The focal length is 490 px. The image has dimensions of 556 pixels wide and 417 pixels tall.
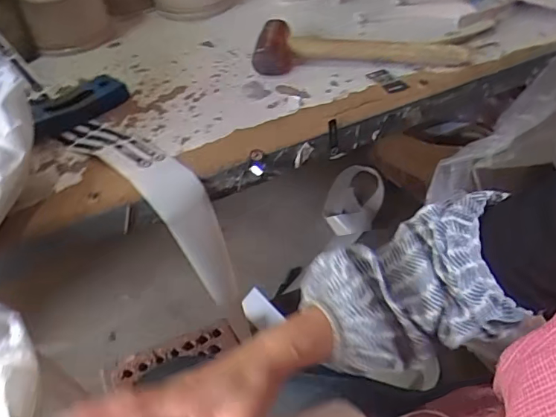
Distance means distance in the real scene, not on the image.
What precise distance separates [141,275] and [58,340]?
24.9cm

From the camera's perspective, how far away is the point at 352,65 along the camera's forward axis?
0.701 metres

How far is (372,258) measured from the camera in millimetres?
401

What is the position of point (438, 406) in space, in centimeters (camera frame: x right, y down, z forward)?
(14.9, 18.3, 45.6)

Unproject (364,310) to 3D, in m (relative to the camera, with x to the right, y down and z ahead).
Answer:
(0.066, 0.078, 0.377)

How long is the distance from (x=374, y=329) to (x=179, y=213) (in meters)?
0.260

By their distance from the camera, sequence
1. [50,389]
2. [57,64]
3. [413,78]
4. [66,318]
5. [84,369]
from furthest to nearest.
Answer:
1. [66,318]
2. [84,369]
3. [57,64]
4. [413,78]
5. [50,389]

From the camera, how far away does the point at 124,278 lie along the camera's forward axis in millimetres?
1295

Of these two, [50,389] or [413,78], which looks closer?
[50,389]

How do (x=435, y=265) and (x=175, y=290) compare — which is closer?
(x=435, y=265)

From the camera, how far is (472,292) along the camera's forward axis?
393mm

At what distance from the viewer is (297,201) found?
149.8 centimetres

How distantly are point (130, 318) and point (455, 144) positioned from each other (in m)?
1.001

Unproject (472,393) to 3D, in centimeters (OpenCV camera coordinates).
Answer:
(18.1, 17.2, 45.7)

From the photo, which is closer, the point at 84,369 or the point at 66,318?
the point at 84,369

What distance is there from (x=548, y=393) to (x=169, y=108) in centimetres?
52.9

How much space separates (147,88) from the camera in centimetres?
68.9

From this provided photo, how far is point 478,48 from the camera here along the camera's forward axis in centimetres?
73.8

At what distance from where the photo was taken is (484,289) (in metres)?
0.392

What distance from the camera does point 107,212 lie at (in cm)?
50.9

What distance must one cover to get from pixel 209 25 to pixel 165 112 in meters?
0.269

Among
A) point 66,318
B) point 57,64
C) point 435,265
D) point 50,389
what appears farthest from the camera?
point 66,318

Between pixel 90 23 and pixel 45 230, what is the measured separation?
547 millimetres
